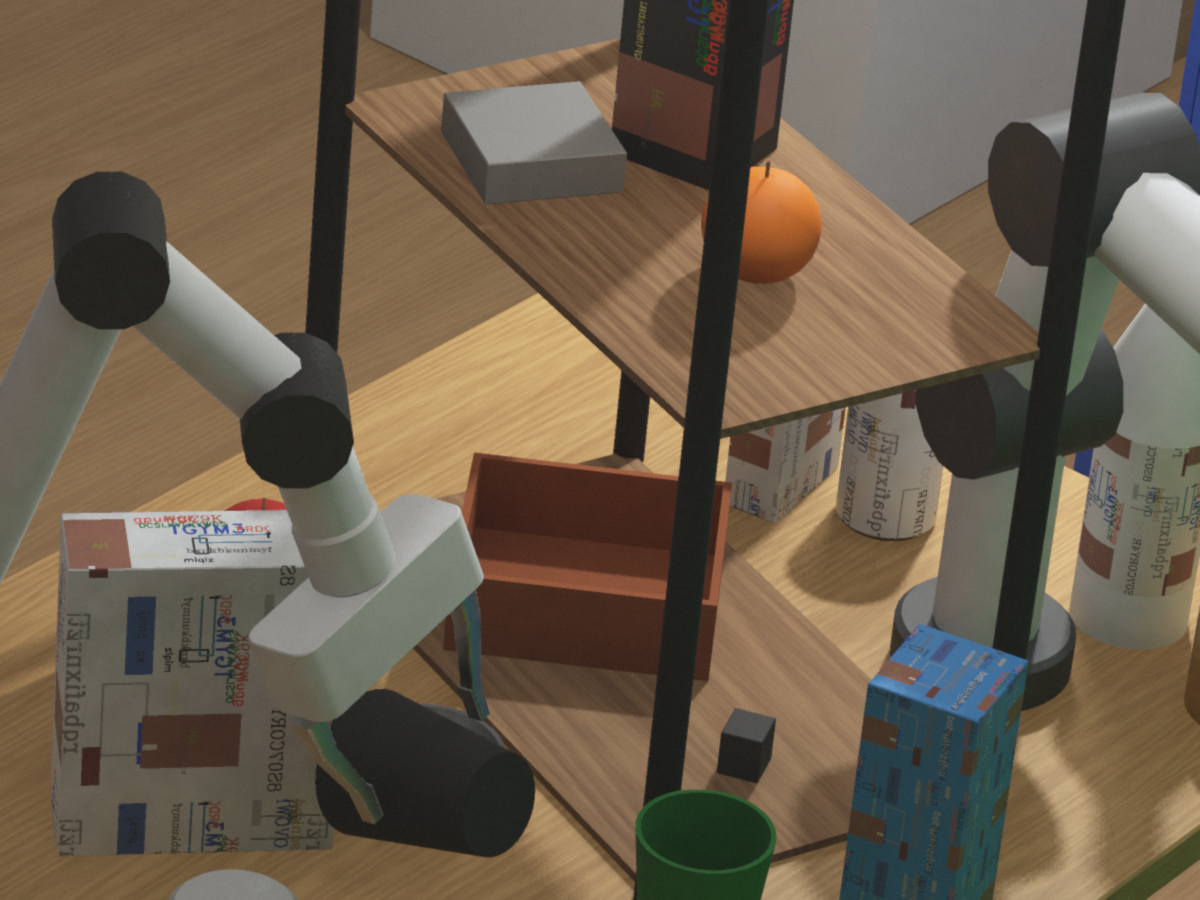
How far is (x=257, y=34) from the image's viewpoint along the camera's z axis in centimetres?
529.7

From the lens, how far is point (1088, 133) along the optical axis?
2.995 metres

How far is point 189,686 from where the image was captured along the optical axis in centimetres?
307.2

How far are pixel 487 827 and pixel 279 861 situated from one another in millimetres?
205

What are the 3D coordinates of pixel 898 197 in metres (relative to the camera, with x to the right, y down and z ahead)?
(0.279, -0.236, 5.039)

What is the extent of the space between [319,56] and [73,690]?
226.8 centimetres

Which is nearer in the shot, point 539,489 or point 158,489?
point 539,489

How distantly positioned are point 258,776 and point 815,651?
0.416 metres

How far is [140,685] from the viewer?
10.060ft

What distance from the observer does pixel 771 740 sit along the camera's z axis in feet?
10.632

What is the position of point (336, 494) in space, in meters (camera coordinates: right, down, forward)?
(-0.141, 0.024, 2.876)

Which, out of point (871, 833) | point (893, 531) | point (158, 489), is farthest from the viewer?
point (158, 489)

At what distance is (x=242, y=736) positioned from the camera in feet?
10.159

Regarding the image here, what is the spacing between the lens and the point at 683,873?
9.783 feet

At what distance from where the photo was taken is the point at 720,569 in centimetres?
332.4

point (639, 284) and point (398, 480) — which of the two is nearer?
point (639, 284)

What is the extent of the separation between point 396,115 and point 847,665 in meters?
0.446

